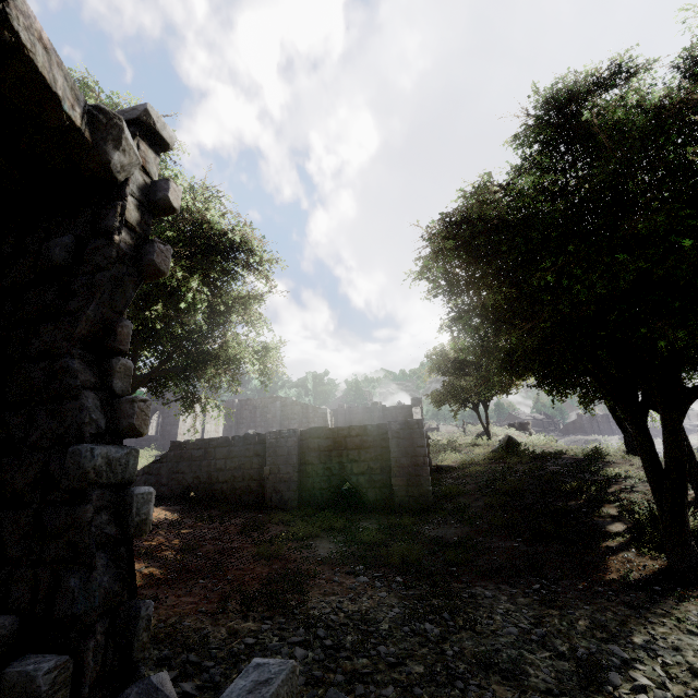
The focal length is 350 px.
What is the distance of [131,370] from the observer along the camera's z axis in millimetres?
3521

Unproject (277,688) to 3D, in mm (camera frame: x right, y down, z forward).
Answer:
(-434, 2065, 2121)

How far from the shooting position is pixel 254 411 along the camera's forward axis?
120 feet

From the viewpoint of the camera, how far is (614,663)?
4473 millimetres

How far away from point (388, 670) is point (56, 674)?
12.6ft

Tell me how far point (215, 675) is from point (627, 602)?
20.8 ft

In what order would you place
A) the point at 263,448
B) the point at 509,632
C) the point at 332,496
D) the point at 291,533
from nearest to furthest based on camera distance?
the point at 509,632 < the point at 291,533 < the point at 332,496 < the point at 263,448

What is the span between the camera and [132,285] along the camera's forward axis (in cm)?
363

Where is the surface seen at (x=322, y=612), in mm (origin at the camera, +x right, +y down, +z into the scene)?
(-442, 4360, 5777)

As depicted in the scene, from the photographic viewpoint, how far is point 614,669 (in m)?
4.41

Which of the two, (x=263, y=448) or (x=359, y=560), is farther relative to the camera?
(x=263, y=448)

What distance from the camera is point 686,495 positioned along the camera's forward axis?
6.32 meters

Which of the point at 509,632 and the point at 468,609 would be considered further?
the point at 468,609

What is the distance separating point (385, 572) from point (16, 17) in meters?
9.24

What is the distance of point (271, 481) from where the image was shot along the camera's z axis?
44.6 feet

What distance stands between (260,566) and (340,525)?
10.8ft

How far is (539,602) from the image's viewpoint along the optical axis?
596 cm

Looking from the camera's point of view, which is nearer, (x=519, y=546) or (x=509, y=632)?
(x=509, y=632)

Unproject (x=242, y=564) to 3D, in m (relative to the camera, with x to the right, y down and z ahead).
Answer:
(-2.38, 4.83, 7.82)

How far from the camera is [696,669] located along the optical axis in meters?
4.33

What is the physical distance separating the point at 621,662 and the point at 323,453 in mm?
10349

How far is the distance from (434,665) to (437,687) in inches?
15.6

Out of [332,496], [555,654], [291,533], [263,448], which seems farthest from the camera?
[263,448]
